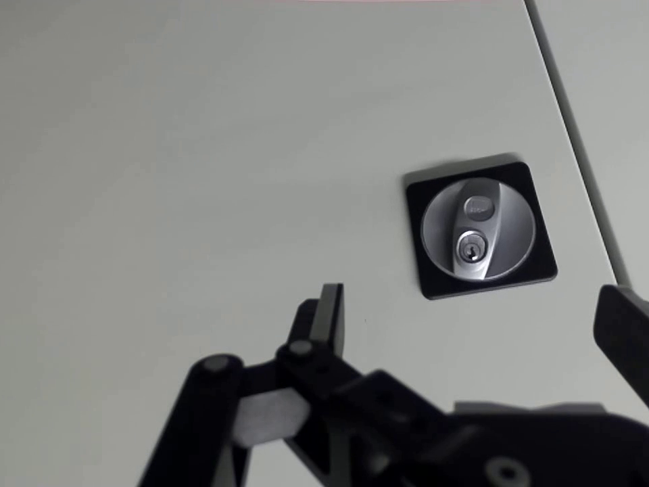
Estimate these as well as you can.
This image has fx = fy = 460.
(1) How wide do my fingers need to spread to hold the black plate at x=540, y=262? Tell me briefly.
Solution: About 88 mm across.
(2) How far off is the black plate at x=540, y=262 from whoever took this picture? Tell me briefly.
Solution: Its depth is about 296 mm.
